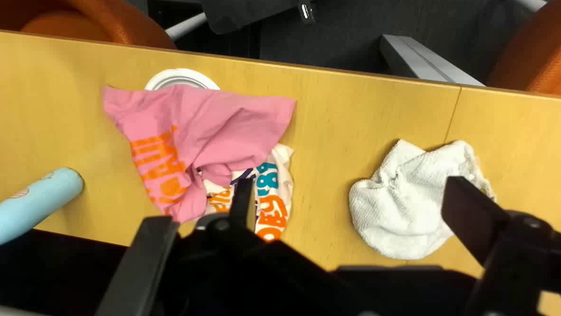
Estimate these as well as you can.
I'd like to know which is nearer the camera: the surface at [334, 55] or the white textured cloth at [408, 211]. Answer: the white textured cloth at [408, 211]
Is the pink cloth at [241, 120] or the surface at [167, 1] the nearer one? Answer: the pink cloth at [241, 120]
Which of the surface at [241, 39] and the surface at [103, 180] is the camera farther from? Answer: the surface at [241, 39]
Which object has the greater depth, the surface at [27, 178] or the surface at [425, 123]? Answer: the surface at [27, 178]
